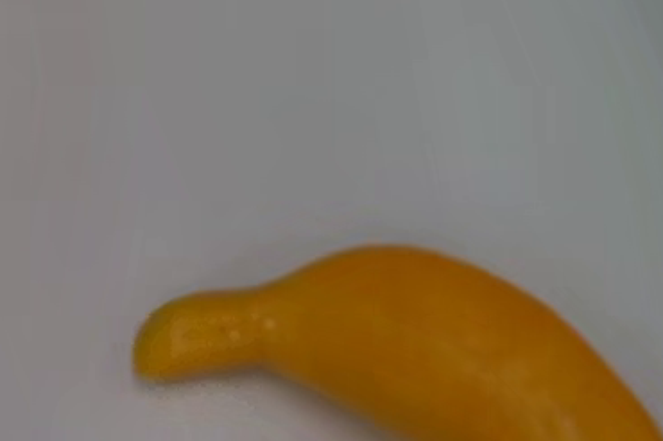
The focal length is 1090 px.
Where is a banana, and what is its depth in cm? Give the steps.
Pixel: (427, 345)
Opposite edges: (403, 437), (462, 262)
Size in pixels = sqrt((462 - 403)**2 + (437 - 262)**2) = 185 px
Real size ~ 3.7 cm
Depth = focal length * real size / size in pixels = 1090 * 3.7 / 185 = 21.8 cm
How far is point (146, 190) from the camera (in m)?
0.263
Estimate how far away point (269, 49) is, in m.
0.293
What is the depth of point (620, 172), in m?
0.291
